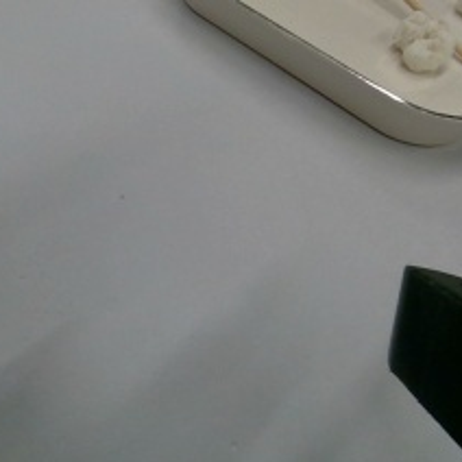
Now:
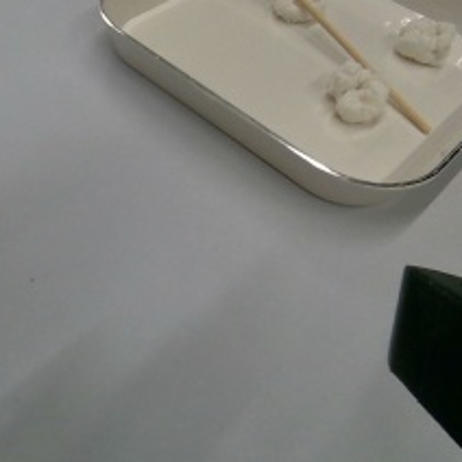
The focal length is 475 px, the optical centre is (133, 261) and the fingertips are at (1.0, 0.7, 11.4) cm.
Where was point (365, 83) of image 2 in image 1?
[432, 33]
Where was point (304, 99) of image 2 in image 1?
[370, 48]
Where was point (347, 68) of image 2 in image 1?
[416, 18]
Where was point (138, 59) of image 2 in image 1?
[212, 6]
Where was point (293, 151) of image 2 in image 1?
[367, 83]
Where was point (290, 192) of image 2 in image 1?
[362, 135]
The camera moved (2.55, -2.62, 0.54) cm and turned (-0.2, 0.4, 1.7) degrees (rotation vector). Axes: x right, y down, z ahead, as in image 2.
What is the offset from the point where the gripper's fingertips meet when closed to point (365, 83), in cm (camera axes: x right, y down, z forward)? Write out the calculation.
In image 1: (432, 33)
Lens distortion: small
With the camera's turn undone = (432, 33) rotated by (0.2, -0.4, -1.7) degrees = (421, 23)
Shift in y = 23 - 83 = -60 px
Pixels from centre = 23 - 261 = -238 px
Depth = (focal length * move down - pixels from centre * move ahead) / shift = (475 * (-2.62) - (-238) * 0.54) / (-60) = (-1244.5 - (-128.52)) / (-60) = -1115.98 / (-60) = 18.6 cm
Right of the camera = (x - centre x) * depth / focal length = (365 - 133) * 18.6 / 475 = 9.1 cm
Down from the camera = (y - centre y) * depth / focal length = (83 - 261) * 18.6 / 475 = -7.0 cm
Offset = (right, down, depth) - fingertips = (9.1, -7.0, 18.6) - (1.0, 0.7, 11.4) = (8.1, -7.7, 7.2) cm
Between the fingers? no
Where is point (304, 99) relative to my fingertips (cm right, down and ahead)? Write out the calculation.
In image 1: (370, 48)
Lens distortion: small
With the camera's turn undone = (370, 48) rotated by (0.2, -0.4, -1.7) degrees = (360, 40)
Shift in y = 40 - 99 = -59 px
Pixels from centre = 40 - 261 = -221 px
Depth = (focal length * move down - pixels from centre * move ahead) / shift = (475 * (-2.62) - (-221) * 0.54) / (-59) = (-1244.5 - (-119.34)) / (-59) = -1125.16 / (-59) = 19.1 cm
Right of the camera = (x - centre x) * depth / focal length = (304 - 133) * 19.1 / 475 = 6.9 cm
Down from the camera = (y - centre y) * depth / focal length = (99 - 261) * 19.1 / 475 = -6.5 cm
Offset = (right, down, depth) - fingertips = (6.9, -6.5, 19.1) - (1.0, 0.7, 11.4) = (5.9, -7.2, 7.7) cm
Between the fingers? no
